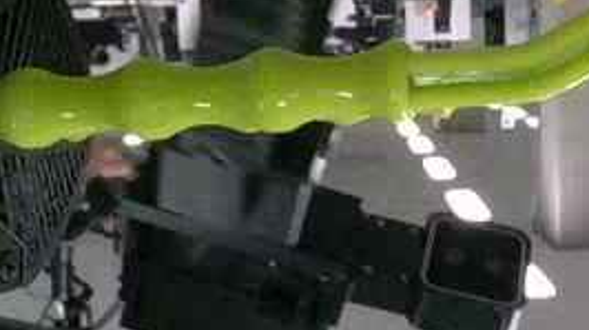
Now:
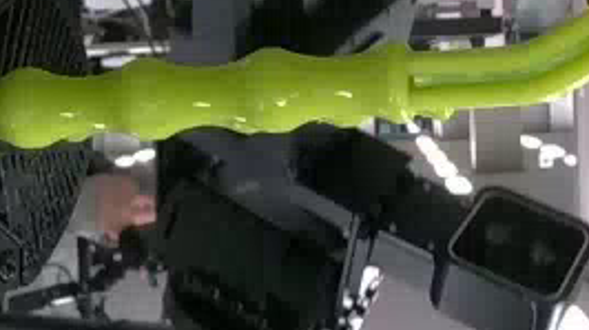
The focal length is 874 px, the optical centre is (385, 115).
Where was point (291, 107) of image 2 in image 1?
moved
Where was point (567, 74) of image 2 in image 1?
moved
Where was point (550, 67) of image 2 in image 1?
moved
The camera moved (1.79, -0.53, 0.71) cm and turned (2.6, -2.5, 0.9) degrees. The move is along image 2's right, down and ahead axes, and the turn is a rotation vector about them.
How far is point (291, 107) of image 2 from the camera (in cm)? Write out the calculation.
In image 1: it moved, so can't triangulate
Estimated depth ≈ 16.2 cm
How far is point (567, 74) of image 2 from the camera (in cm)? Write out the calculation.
In image 1: it moved, so can't triangulate
Estimated depth ≈ 15.7 cm
